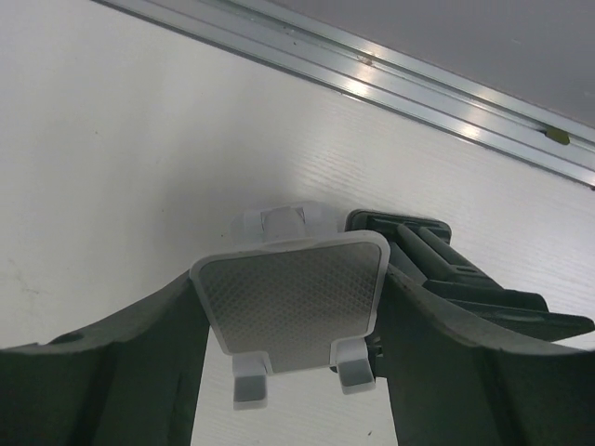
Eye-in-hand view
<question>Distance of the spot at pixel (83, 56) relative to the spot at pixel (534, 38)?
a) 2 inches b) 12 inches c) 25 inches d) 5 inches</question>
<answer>b</answer>
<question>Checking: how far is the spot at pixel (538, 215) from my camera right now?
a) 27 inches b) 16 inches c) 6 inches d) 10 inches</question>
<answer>d</answer>
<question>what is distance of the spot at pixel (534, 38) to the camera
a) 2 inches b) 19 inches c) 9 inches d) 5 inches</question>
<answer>c</answer>
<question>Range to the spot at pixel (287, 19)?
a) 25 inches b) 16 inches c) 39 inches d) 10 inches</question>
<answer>d</answer>
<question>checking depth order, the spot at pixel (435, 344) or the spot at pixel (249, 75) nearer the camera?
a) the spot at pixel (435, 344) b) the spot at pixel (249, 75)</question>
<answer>a</answer>
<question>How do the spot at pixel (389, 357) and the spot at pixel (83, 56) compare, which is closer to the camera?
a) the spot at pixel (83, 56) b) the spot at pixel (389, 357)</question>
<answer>b</answer>
